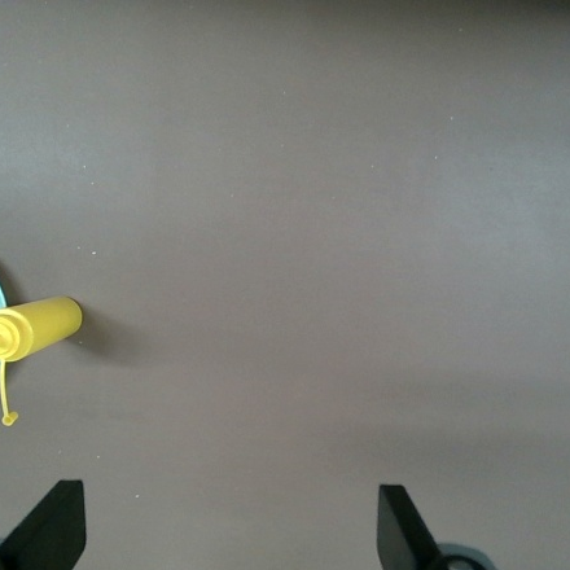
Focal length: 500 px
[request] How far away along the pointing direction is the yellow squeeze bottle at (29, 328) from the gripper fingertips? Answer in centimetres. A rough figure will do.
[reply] Roughly 28 cm ahead of the tips.
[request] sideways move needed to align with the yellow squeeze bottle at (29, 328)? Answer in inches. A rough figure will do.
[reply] Close to 8 in to the left.
